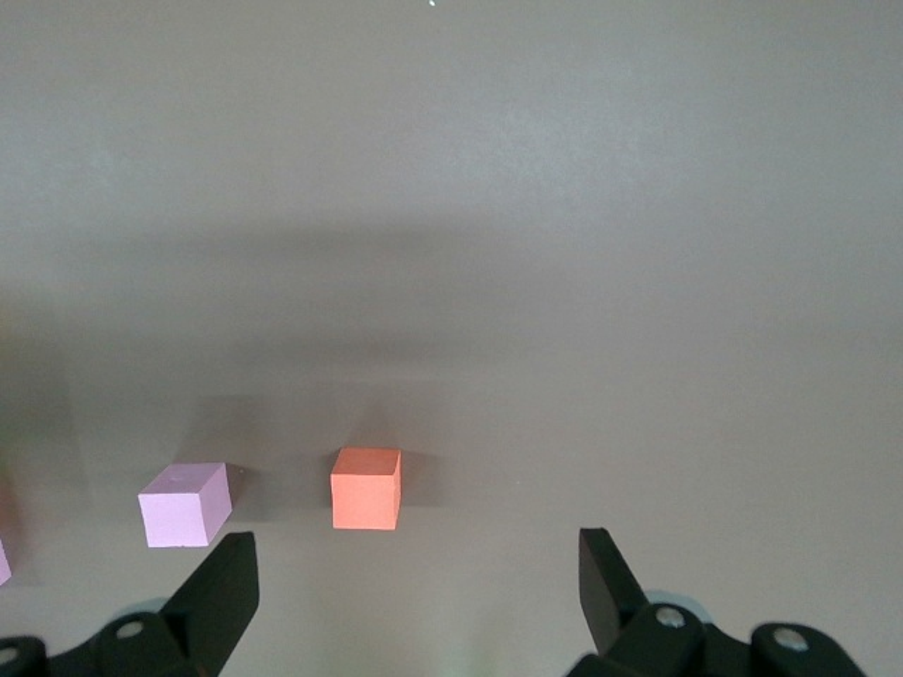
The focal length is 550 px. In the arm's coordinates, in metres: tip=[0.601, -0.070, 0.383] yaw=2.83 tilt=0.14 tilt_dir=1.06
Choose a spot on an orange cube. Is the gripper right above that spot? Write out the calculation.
Orange cube: pixel (364, 478)
Going straight down, the gripper lands at: (450, 303)
Gap right in the image ≈ -0.082 m
Gap up in the image ≈ -0.160 m
Image right, in the arm's axes = (cos(yaw), sin(yaw)) = (cos(2.83), sin(2.83)) = (-0.952, 0.307)
Image up, in the arm's axes = (-sin(yaw), cos(yaw)) = (-0.307, -0.952)
Move = gap right · image right + gap up · image up = -0.082 · (-0.952, 0.307) + (-0.160) · (-0.307, -0.952) = (0.127, 0.127) m
Goal = tip + move = (0.601, -0.070) + (0.127, 0.127) = (0.728, 0.057) m
Distance to move = √(0.127² + 0.127²) = 0.180 m
Lined up (within 0.02 m)? 0.180 ≥ 0.02, so no
